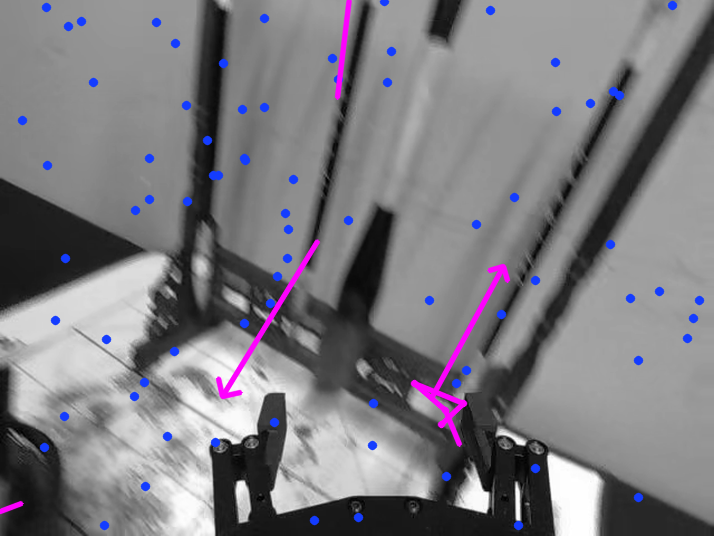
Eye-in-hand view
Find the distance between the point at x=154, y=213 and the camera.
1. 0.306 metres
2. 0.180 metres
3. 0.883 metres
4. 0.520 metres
4

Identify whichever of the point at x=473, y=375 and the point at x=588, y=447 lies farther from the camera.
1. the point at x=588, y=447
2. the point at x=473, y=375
1

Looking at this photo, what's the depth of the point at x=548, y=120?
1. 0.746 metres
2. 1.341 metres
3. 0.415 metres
3

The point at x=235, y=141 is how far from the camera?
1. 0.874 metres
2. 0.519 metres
2

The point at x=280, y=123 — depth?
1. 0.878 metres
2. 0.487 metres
2

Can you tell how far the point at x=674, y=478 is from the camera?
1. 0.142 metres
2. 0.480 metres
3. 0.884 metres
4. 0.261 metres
2

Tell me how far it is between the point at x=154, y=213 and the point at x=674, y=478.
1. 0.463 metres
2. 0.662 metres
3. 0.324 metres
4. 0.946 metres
2

